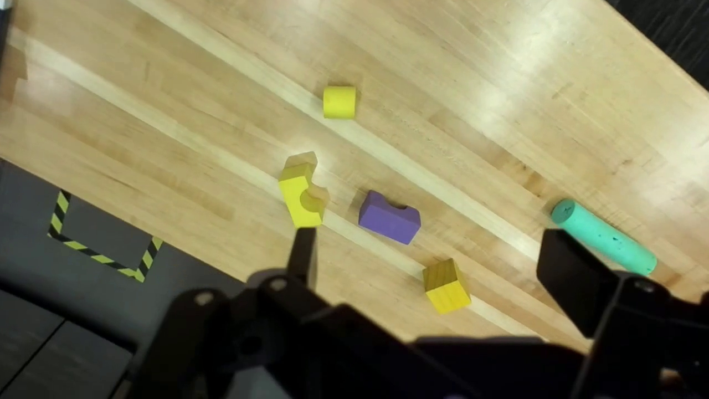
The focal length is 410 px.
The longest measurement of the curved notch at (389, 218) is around 3.2 in.
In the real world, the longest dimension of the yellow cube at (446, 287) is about 2.9 in.
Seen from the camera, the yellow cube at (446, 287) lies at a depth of 22.6 in.
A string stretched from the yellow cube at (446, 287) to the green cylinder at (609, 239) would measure 8.8 in.
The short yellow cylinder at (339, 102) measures 1.5 in across.
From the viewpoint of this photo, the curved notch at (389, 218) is 20.9 in away.
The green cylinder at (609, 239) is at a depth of 21.4 in.
